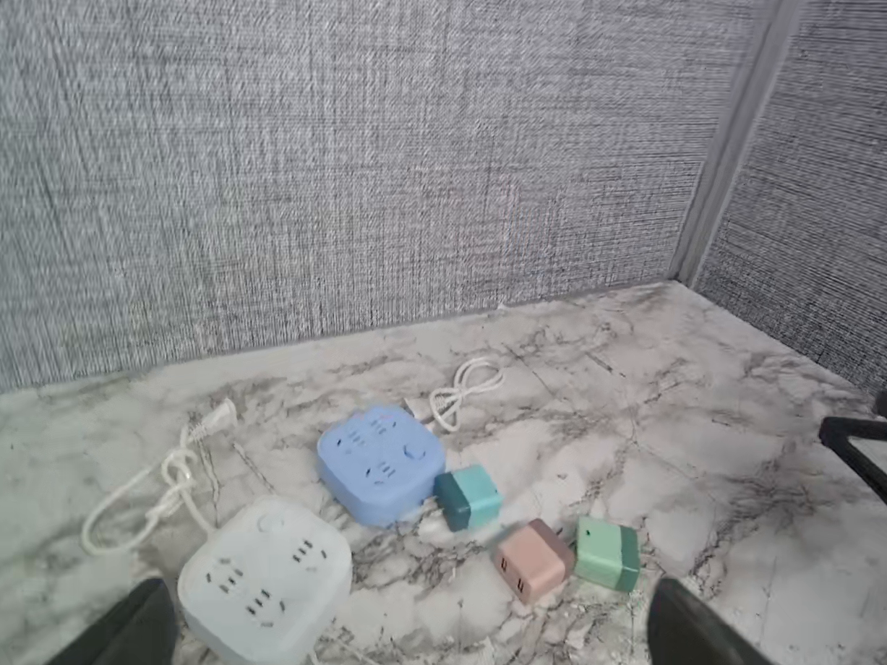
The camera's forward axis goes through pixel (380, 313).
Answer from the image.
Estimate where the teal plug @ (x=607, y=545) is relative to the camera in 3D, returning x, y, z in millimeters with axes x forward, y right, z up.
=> (370, 154, -154)
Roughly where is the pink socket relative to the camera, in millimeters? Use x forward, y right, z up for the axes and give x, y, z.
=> (356, 96, -159)
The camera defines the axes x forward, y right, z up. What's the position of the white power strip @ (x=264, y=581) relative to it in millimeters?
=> (326, -94, -159)
